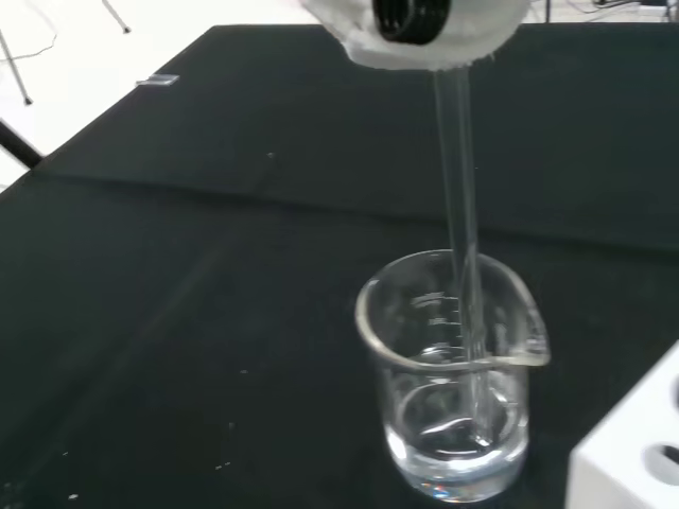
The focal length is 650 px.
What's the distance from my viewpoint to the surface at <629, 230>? about 416mm
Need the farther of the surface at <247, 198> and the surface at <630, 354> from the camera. the surface at <247, 198>
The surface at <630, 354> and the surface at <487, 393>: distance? about 103mm
